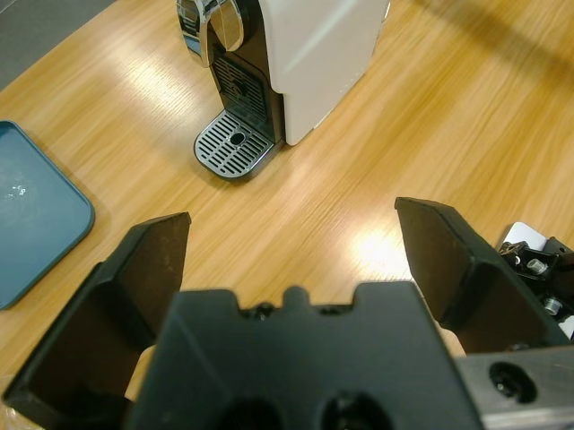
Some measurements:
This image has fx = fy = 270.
Prompt: For this image, determine the depth of the drip tray at 230,148. (Unit: mm) Roughly is fine.
Response: About 325 millimetres.

Prompt: I'm wondering how far the drip tray at 230,148 is from the coffee machine at 283,58. (Unit: mm) Roughly is fine.
Response: Close to 135 millimetres.

Prompt: Compute the depth of the coffee machine at 283,58 in camera coordinates. (Unit: mm) Roughly is fine.
Response: About 216 millimetres from the camera.

Prompt: Width across the drip tray at 230,148, please. (Unit: mm) Roughly is fine.
Response: Somewhere near 87 millimetres.

